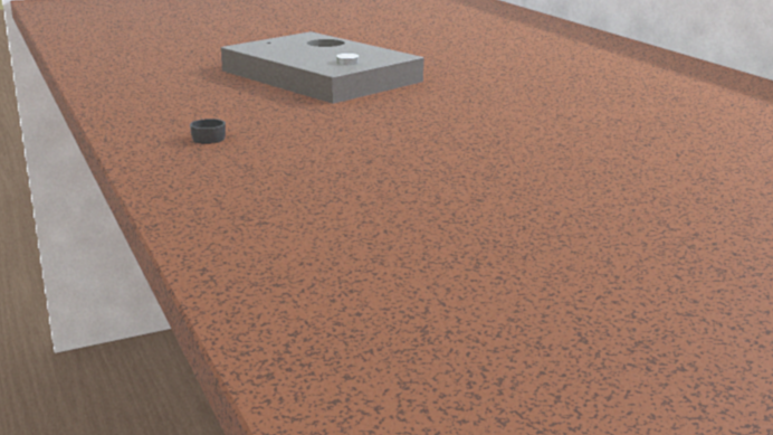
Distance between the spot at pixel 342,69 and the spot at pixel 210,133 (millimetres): 195
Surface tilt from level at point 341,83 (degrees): 90
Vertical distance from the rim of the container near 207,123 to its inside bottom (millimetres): 11
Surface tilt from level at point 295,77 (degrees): 90
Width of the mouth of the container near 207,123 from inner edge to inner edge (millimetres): 28
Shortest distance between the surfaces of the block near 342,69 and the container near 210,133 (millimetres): 141
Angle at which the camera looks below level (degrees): 22
